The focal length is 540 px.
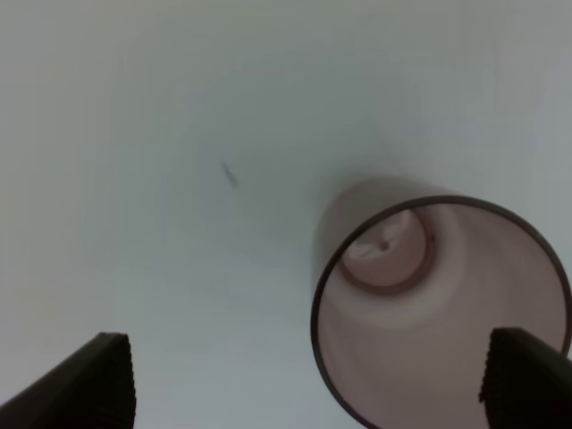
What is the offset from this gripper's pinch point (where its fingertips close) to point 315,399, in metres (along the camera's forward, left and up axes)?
(0.129, -0.008, -0.054)

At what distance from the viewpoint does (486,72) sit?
22.6 centimetres

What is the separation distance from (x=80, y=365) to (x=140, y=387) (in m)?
0.16

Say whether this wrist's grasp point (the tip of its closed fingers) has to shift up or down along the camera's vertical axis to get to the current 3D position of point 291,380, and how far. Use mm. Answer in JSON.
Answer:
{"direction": "down", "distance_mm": 45}

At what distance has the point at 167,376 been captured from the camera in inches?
9.91

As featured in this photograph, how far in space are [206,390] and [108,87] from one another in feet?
0.47

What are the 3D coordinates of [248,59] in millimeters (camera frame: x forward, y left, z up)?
(227, 18, 66)

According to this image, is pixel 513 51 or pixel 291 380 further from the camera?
pixel 291 380

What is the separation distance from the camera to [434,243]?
23.8 centimetres

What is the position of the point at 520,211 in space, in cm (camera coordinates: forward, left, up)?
(23.6, -9.9, 0.3)

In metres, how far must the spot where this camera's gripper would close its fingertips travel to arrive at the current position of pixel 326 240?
0.12

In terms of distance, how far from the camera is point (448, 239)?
0.776ft

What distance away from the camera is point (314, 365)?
0.25 metres

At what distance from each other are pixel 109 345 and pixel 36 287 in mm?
155

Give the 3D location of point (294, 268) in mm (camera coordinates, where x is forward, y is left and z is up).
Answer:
(242, -2, -23)

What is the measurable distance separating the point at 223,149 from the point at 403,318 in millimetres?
108

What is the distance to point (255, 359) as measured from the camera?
25.0 cm

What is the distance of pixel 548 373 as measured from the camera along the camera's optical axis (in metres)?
0.10

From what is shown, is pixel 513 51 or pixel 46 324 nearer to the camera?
pixel 513 51

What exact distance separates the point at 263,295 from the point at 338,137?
78mm

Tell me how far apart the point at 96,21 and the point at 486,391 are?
20.1 centimetres

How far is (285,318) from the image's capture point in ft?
0.81

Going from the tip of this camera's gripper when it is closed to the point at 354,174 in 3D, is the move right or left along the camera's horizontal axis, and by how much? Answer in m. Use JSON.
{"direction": "right", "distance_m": 0.024}

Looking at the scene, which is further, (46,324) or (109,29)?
(46,324)

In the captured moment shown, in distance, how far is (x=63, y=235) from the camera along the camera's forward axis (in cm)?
24.1
